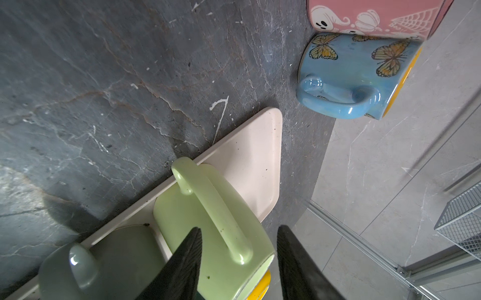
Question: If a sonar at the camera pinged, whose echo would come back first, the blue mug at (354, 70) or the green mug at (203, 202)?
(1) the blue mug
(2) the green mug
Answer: (2)

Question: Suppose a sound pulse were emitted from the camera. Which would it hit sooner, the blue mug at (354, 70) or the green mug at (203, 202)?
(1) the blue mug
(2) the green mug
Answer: (2)

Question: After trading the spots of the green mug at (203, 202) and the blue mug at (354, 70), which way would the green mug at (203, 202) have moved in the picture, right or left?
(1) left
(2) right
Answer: (2)

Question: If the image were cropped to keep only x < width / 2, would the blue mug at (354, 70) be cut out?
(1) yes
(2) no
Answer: (1)

